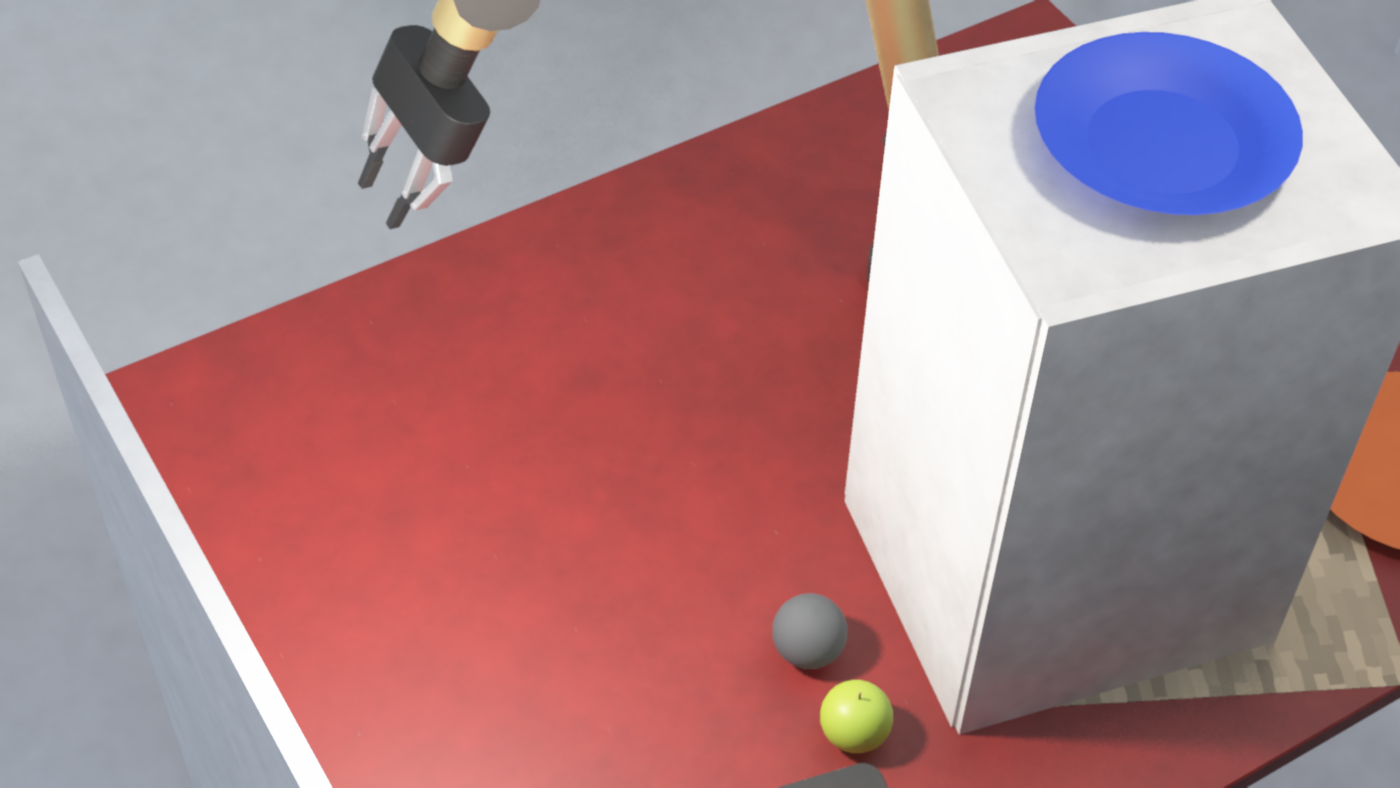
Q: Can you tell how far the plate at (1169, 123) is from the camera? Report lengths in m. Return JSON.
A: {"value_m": 1.56}
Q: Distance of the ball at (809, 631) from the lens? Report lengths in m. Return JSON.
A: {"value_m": 1.84}
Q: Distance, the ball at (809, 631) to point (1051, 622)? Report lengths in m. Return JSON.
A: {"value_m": 0.22}
